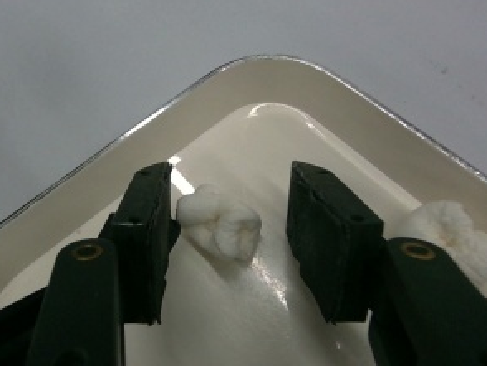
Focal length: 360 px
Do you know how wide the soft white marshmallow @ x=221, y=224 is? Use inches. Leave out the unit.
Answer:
0.6
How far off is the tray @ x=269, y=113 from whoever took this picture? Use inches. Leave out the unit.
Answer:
5.4
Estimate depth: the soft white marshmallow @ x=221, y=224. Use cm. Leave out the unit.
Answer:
10.0
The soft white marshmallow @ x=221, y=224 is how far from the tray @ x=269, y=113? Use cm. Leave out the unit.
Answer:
5.5
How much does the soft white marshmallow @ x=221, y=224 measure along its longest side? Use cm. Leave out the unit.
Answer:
2.6
